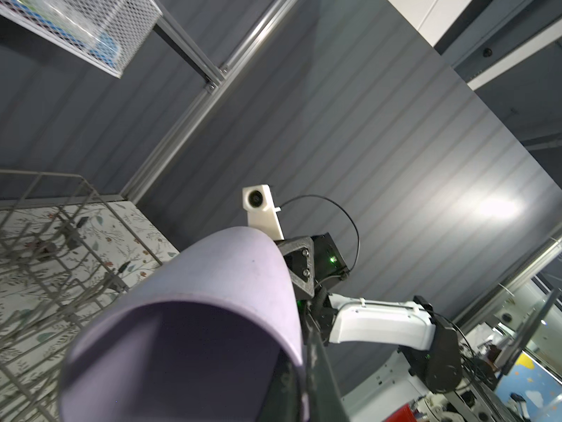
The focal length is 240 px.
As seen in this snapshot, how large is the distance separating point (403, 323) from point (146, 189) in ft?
2.683

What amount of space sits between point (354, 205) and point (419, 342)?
0.404 metres

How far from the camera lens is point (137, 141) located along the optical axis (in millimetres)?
685

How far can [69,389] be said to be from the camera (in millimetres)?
74

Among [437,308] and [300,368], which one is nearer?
[300,368]

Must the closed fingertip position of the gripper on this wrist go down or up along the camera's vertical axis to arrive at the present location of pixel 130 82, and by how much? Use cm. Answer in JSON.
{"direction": "up", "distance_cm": 30.9}

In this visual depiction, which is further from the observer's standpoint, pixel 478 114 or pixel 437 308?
pixel 437 308

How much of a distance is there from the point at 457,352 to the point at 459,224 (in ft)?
1.421

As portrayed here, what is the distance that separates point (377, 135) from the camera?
2.231 ft

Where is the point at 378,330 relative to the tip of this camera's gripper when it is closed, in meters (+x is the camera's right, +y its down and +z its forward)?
(0.156, 0.134, 0.284)

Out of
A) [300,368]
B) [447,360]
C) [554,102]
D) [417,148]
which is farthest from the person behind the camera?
[554,102]

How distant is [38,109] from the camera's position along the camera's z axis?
44.9 cm

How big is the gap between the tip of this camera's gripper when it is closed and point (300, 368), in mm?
23

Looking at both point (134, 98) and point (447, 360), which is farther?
point (134, 98)

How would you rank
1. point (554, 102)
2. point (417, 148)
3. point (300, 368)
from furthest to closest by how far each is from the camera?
point (554, 102)
point (417, 148)
point (300, 368)

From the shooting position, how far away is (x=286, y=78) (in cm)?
70.9

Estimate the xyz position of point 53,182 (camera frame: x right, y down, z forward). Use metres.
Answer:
(-0.514, -0.060, 0.586)

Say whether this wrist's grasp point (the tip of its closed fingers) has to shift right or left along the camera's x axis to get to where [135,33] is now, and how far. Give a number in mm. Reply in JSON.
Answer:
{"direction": "left", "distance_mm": 204}

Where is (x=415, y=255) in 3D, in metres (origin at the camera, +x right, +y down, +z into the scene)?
(0.417, 0.129, 0.697)

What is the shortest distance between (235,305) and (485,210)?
0.850 metres

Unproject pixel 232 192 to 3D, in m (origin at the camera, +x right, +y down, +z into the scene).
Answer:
(-0.150, -0.055, 0.774)

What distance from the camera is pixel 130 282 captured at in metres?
0.569

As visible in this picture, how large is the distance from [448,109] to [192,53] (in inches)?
27.25

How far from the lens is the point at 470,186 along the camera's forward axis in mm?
650

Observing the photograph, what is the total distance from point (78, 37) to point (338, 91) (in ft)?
1.902

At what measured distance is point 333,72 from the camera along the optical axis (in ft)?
2.243

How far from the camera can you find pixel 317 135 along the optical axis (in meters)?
0.710
